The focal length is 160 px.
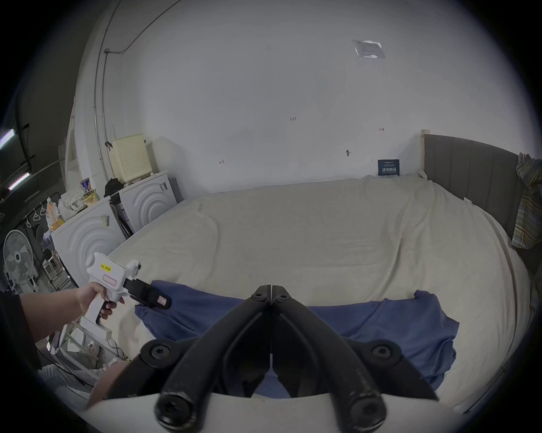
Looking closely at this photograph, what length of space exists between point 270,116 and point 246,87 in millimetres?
316

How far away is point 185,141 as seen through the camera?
1274mm

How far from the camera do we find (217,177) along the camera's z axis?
1.35m

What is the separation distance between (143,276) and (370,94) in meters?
1.58

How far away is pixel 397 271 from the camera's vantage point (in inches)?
11.04

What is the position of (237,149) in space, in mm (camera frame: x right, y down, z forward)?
(-265, -536, 1185)

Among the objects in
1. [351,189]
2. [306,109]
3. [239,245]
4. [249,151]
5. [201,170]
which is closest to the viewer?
[239,245]

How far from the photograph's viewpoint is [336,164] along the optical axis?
1034 millimetres

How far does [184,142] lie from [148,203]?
660 millimetres

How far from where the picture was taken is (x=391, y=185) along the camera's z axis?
72.8 centimetres

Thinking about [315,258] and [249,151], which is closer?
[315,258]

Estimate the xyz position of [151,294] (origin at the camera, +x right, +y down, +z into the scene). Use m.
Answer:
(-0.288, 0.187, 0.286)

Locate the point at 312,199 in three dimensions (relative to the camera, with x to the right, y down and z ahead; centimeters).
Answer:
(20.3, -8.5, 76.9)

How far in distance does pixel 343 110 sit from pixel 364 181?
503 mm

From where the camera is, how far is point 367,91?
0.73 meters

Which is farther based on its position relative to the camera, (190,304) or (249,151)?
(249,151)

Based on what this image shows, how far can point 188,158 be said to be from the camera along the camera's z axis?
134.6 centimetres

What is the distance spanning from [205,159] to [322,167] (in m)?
0.99

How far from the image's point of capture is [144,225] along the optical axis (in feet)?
3.54

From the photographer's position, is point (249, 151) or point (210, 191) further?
point (210, 191)

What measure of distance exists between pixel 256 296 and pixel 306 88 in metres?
1.21

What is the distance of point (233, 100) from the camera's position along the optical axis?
1.00 m

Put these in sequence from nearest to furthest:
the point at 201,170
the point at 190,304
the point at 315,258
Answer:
the point at 190,304
the point at 315,258
the point at 201,170
